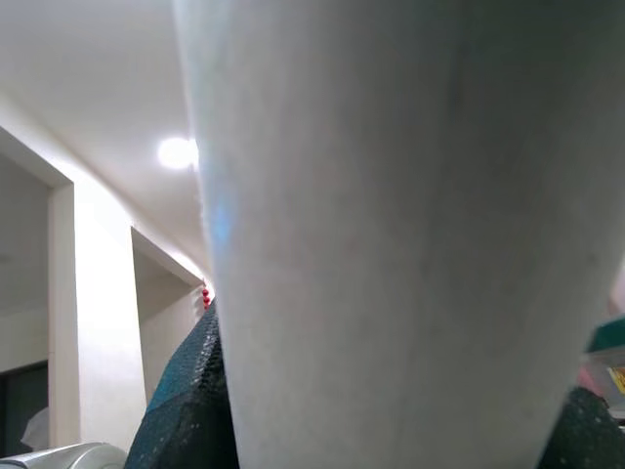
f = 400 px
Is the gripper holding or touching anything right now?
Can't tell from this view
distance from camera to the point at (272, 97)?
60 millimeters.
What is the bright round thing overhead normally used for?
Lighting the room
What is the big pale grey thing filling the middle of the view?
It's a smooth, blurry grey surface very close to the camera, but I can't tell what object it belongs to.
